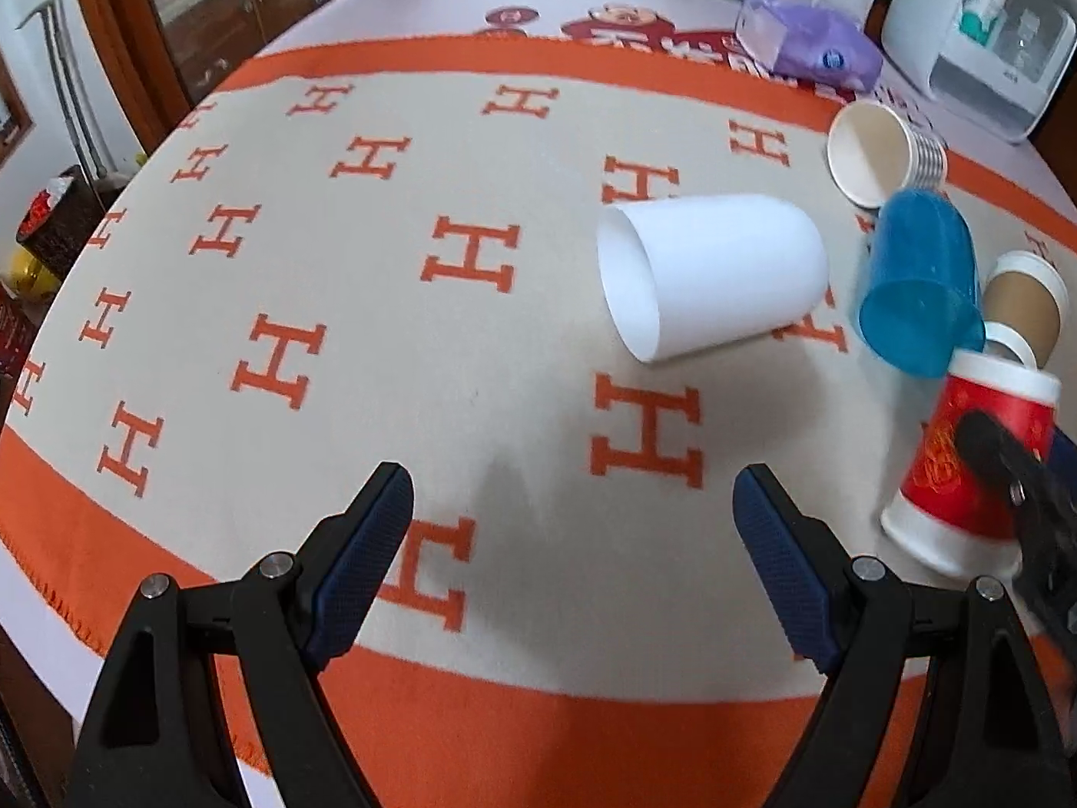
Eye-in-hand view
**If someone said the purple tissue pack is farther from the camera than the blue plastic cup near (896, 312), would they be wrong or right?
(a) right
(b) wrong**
(a)

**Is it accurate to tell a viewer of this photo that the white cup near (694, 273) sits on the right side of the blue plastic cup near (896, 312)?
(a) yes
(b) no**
(b)

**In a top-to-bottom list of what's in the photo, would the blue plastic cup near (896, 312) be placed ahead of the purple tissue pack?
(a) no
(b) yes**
(a)

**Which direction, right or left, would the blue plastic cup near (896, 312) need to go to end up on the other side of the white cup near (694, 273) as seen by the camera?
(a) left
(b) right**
(a)

